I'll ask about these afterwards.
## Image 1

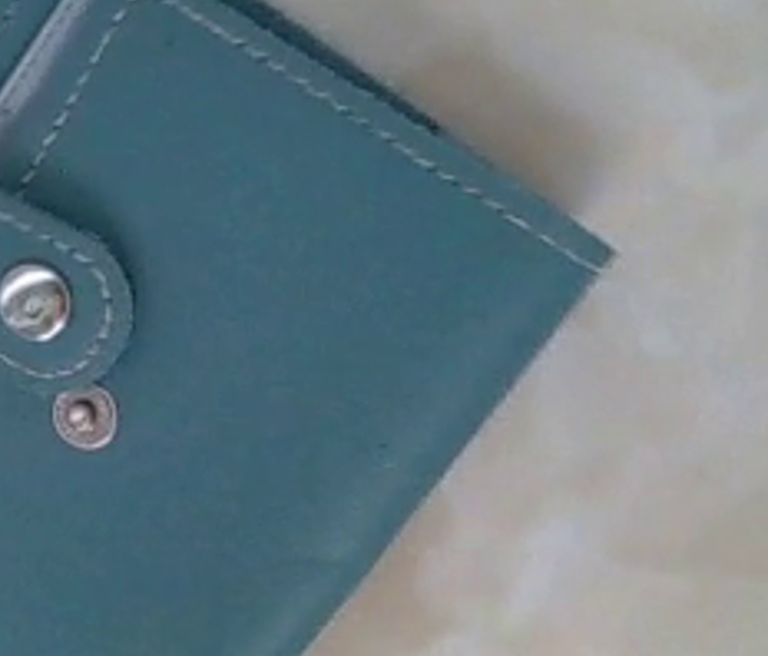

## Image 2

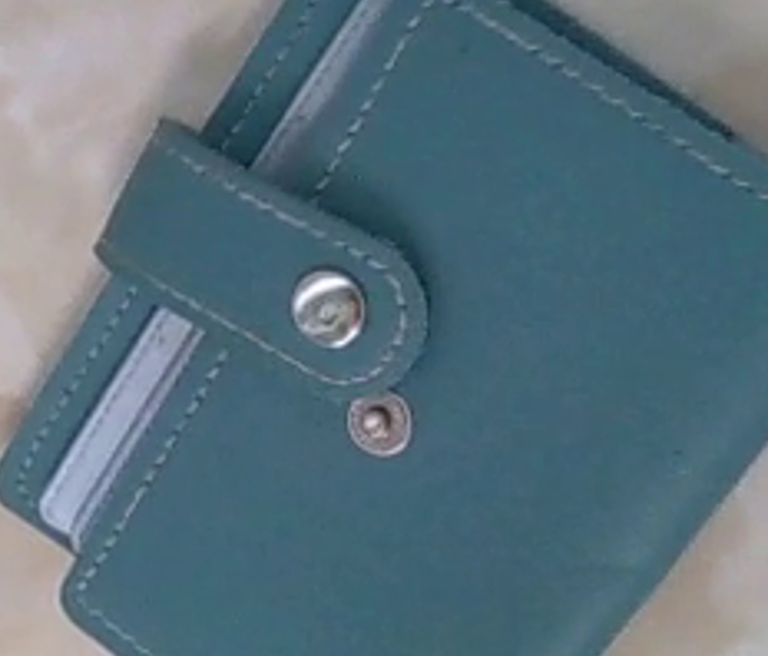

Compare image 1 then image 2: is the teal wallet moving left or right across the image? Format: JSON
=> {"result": "right"}
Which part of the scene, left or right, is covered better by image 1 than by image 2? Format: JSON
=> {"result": "right"}
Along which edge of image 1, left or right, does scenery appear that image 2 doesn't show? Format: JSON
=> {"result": "right"}
